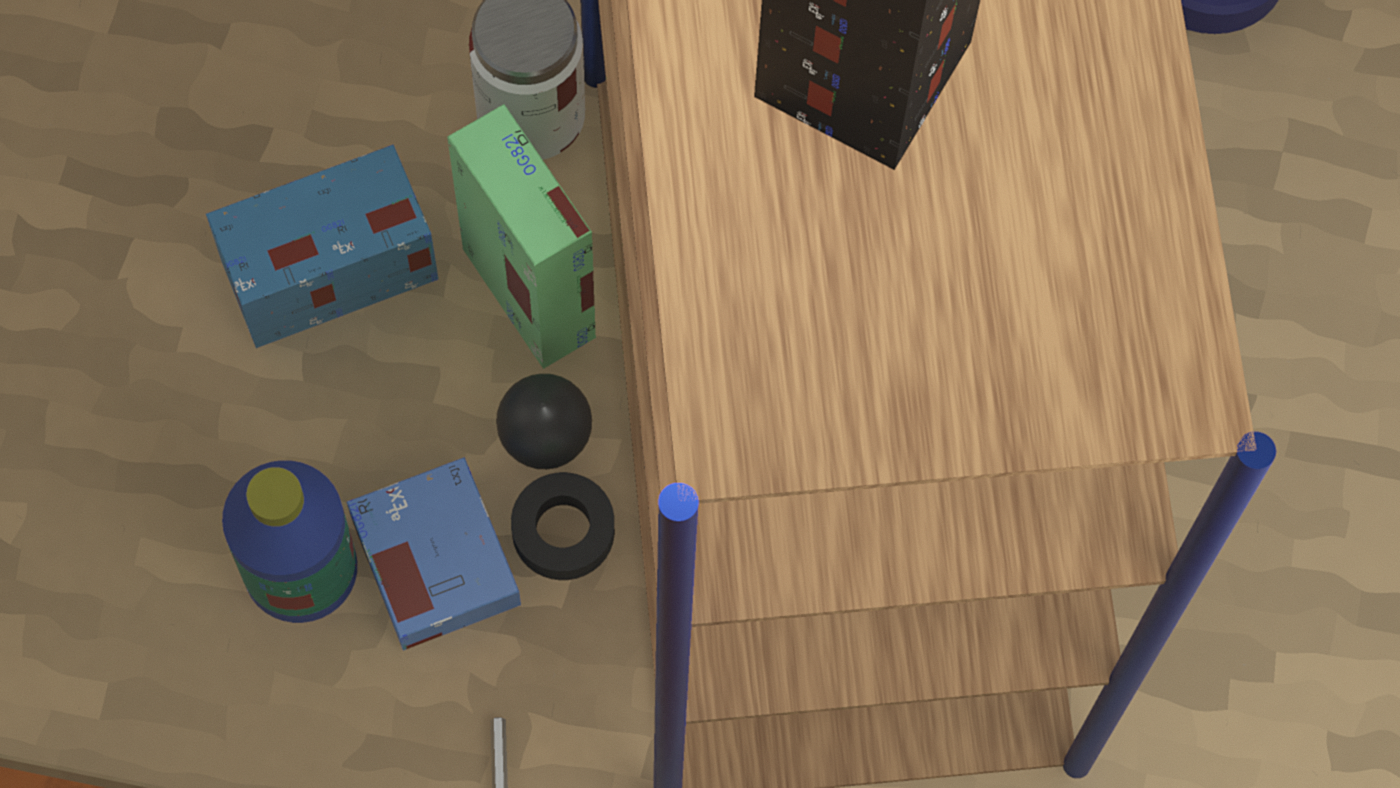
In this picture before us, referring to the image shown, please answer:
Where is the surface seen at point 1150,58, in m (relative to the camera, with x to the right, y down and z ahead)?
(0.193, -0.144, 1.345)

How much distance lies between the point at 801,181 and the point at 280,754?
0.637m

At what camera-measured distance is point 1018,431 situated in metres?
1.286

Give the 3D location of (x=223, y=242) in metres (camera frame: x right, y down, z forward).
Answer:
(-0.279, -0.089, 1.837)

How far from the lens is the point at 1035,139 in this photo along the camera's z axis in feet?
4.367

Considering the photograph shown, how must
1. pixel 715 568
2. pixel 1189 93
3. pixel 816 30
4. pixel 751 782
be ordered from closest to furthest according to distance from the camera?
pixel 816 30 < pixel 1189 93 < pixel 715 568 < pixel 751 782

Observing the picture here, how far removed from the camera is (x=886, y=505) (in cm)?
147.0

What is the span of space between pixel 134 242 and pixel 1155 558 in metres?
0.737

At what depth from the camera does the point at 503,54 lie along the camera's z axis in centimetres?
182.8

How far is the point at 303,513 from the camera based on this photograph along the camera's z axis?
68.09 inches

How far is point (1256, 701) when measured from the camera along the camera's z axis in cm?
182.9

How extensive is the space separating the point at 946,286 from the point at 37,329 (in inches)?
30.43

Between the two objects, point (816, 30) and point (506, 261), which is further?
point (506, 261)

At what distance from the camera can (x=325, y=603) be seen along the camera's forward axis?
1.815m

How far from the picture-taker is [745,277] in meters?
1.307

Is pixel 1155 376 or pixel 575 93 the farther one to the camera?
pixel 575 93

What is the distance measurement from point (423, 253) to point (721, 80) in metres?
0.556
